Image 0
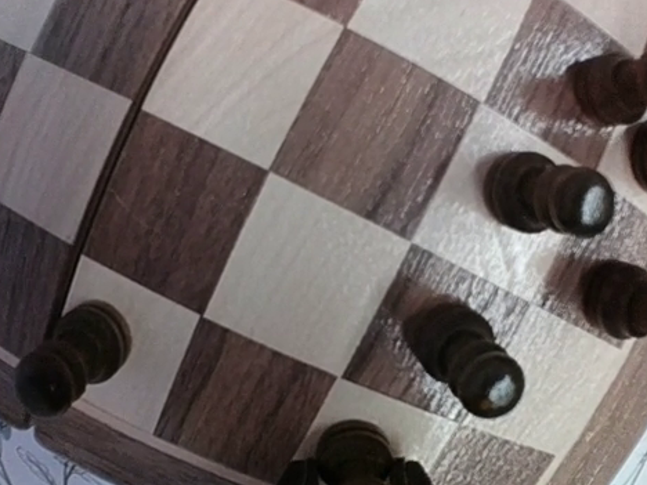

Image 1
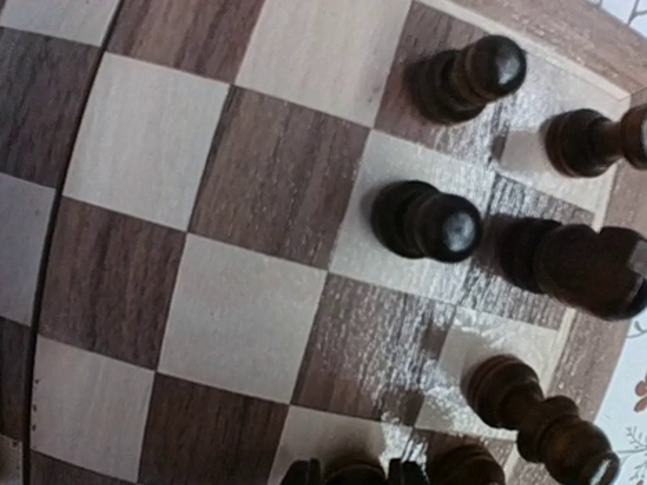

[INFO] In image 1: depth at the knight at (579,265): 7 centimeters
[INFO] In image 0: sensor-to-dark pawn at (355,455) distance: 8 centimeters
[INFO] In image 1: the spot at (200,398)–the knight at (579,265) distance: 8 centimeters
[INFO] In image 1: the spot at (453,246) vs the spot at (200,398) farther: The spot at (200,398)
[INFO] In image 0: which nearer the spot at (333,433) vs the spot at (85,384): The spot at (85,384)
